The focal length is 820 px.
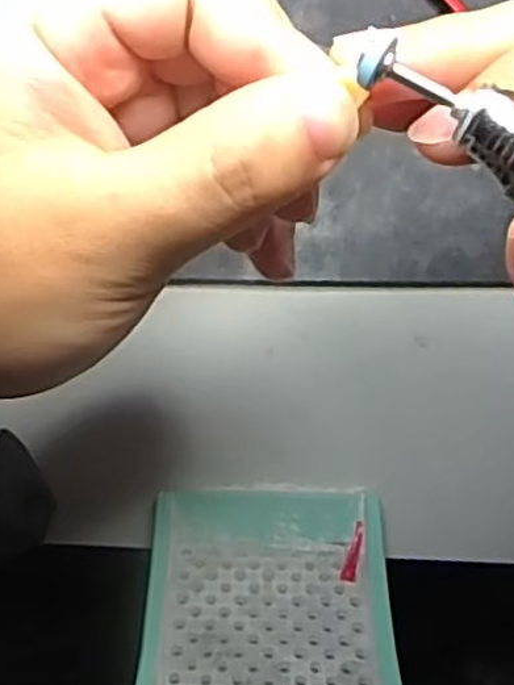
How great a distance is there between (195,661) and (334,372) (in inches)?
4.12

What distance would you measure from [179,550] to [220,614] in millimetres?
28

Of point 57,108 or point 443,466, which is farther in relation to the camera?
point 443,466

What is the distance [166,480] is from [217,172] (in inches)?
6.40

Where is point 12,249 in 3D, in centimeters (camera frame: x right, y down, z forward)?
(-4.4, -1.7, 14.8)

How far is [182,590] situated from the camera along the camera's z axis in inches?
10.26

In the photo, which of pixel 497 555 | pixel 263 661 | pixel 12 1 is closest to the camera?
pixel 12 1

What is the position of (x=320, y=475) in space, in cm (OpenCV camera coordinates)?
(2.2, 4.6, 28.9)

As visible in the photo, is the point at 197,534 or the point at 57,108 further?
the point at 197,534

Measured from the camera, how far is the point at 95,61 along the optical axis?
153 millimetres

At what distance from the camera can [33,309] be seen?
15.3cm

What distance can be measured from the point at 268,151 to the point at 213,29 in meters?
0.028

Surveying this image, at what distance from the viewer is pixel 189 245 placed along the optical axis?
0.153 m

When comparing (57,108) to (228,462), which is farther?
(228,462)

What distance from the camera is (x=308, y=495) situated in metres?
0.280

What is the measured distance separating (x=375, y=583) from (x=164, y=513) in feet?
0.234

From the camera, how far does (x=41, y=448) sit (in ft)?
0.890

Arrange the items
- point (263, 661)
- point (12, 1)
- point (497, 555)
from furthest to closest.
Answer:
point (497, 555), point (263, 661), point (12, 1)

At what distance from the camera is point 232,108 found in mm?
149

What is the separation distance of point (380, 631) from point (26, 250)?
0.541ft

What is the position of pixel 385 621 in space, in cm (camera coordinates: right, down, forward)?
(3.9, 8.4, 25.2)

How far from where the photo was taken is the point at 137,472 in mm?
283

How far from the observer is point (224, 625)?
252 mm
